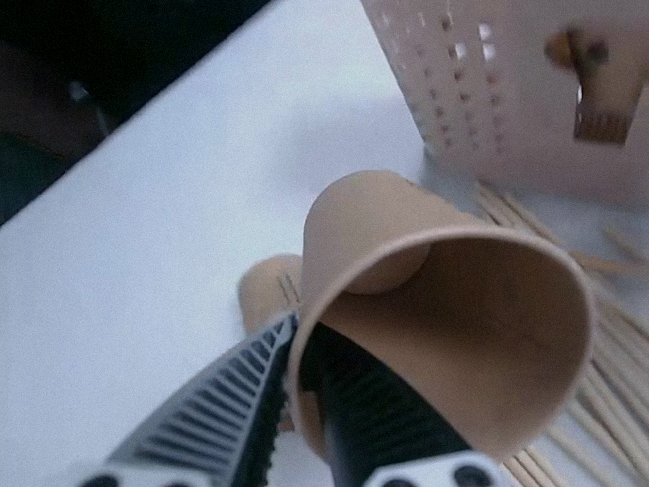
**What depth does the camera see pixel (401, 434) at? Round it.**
0.09m

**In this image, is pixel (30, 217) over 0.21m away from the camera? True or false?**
True

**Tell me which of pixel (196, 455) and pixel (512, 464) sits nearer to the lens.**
Pixel (196, 455)

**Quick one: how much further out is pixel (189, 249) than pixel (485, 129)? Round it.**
0.13m

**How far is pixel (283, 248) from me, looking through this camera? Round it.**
0.34m

